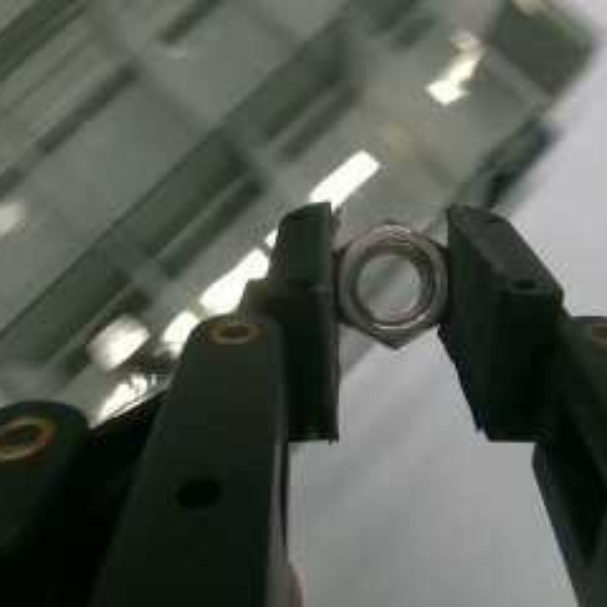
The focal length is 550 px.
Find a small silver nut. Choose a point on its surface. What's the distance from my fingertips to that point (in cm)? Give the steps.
Where the fingertips would meet: pixel (383, 280), depth ≈ 10.8 cm
Small silver nut: pixel (390, 241), depth ≈ 9.8 cm
Ahead = object depth − fingertip depth = 9.8 − 10.8 = -1.0 cm
Right of the fingertips ≈ 0.1 cm
Down from the fingertips ≈ -0.6 cm
Distance = √(ahead² + right² + down²) = √((-1.0)² + 0.1² + (-0.6)²) = 1.2 cm
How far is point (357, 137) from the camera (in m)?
0.20
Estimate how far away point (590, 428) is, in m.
0.07
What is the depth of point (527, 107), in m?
0.21
